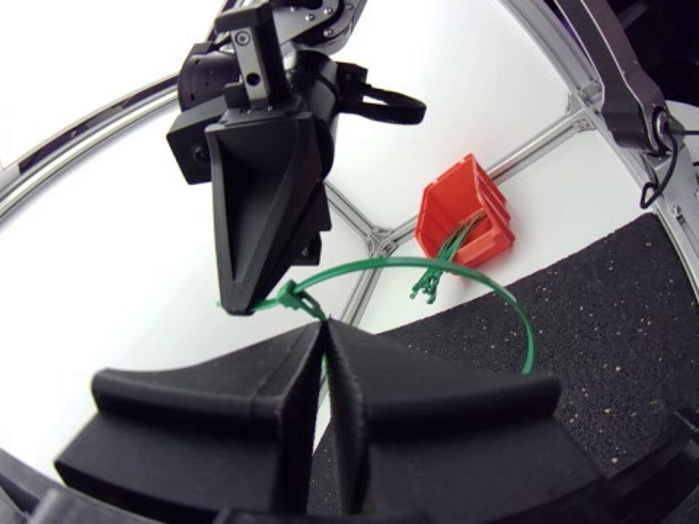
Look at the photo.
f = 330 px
Input: Who's closer to the camera, the spot at (175, 72) or the spot at (316, 454)?
Output: The spot at (316, 454).
Input: Which is closest to the camera between the spot at (428, 339) and the spot at (471, 114)?
Output: The spot at (428, 339).
Input: Find the distance between the spot at (175, 72) and the spot at (471, 114). Roughly is fine.
Output: About 75 cm.
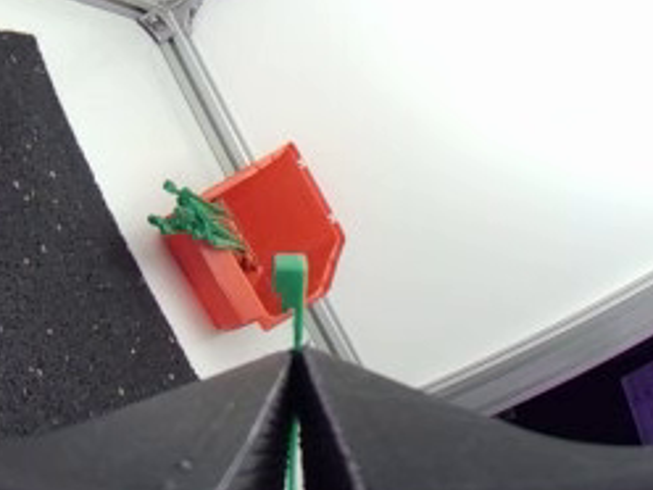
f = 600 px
Input: Who's closer to the camera, the spot at (441, 59) or the spot at (64, 378)?
Output: The spot at (64, 378).
Input: Which is closest to the camera between the spot at (572, 130) and the spot at (159, 378)?
Output: The spot at (159, 378).
Input: Find the distance between the spot at (172, 330) and the spot at (572, 130). Roughly is fine.
Output: About 61 cm.
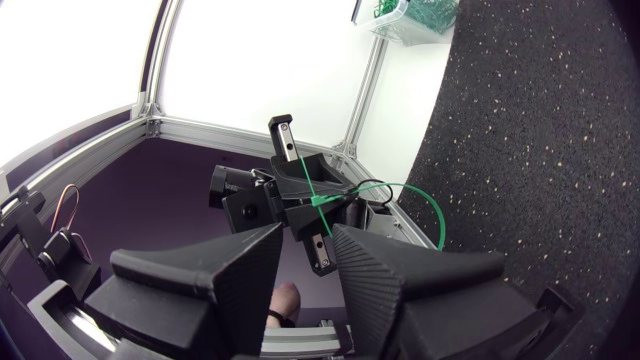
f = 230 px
Input: Who's closer to the camera, the spot at (289, 260) or the spot at (227, 120)?
Output: The spot at (227, 120).
Input: Which is closest to the camera between the spot at (397, 91) and the spot at (144, 238)?
Output: The spot at (397, 91).
Input: Find the distance between the spot at (397, 91) and the spot at (289, 260). Roughly is fine.
Output: About 149 cm.
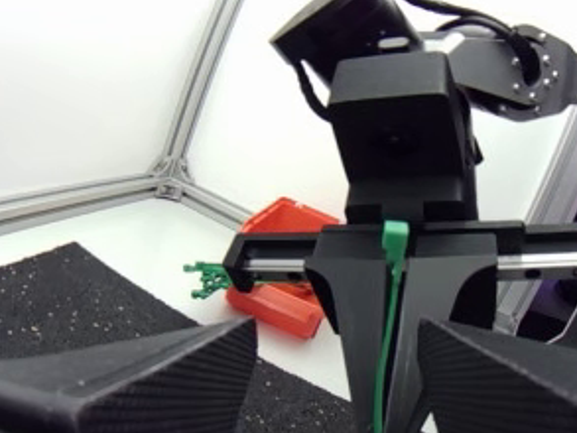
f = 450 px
Input: Who's closer to the camera, the spot at (479, 229) or the spot at (10, 339)?
Output: The spot at (479, 229).
Input: Which is closest to the camera between the spot at (229, 119) and the spot at (2, 132)?
Output: The spot at (2, 132).
Input: Find the distance between the spot at (459, 231) and the spot at (10, 339). Roughly is fine.
Output: About 41 cm.
